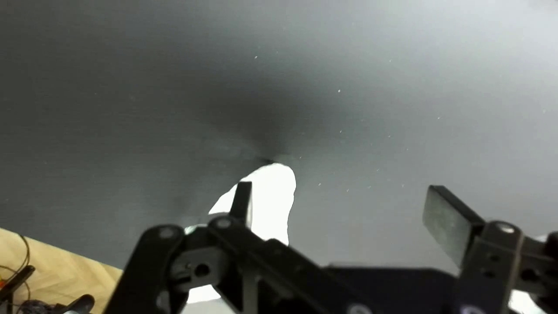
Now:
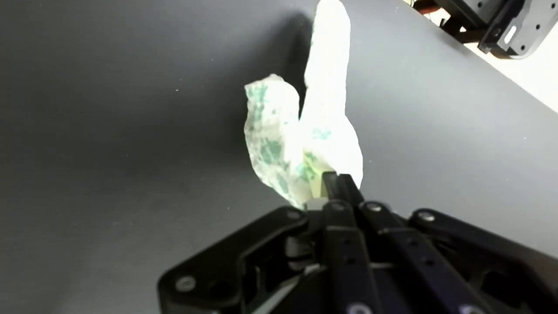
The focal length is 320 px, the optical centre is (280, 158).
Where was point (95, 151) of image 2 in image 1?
[196, 107]
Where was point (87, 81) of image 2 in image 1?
[188, 52]
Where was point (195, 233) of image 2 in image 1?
hidden
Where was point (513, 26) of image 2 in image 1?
out of view
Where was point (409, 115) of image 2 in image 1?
[486, 68]
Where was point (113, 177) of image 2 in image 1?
[210, 128]
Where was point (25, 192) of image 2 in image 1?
[152, 138]
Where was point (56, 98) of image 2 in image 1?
[168, 67]
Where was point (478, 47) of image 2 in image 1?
out of view
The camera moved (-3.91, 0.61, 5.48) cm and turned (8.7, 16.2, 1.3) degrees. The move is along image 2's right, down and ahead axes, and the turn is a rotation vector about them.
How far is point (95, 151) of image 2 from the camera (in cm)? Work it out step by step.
Same point in image 1: (196, 107)
Lens distortion: small
Corrected for the turn = (196, 107) rotated by (-8.7, -16.2, -1.3) degrees = (89, 156)
Disparity in x = 89 - 95 = -6 px, too small to triangulate
Depth by eye ≈ 36.8 cm
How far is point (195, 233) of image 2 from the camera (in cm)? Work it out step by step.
Same point in image 1: hidden, so can't triangulate
Depth by eye ≈ 42.4 cm
